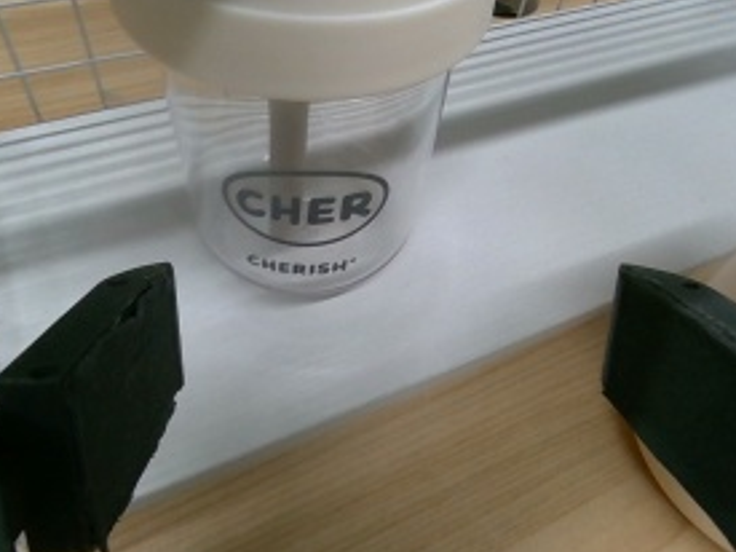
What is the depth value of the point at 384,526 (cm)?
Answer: 16 cm
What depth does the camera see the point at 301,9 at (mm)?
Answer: 94 mm
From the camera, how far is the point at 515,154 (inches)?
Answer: 9 in
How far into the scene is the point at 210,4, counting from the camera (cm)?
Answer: 9 cm
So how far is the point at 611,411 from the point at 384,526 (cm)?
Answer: 8 cm
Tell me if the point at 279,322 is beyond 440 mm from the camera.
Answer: No
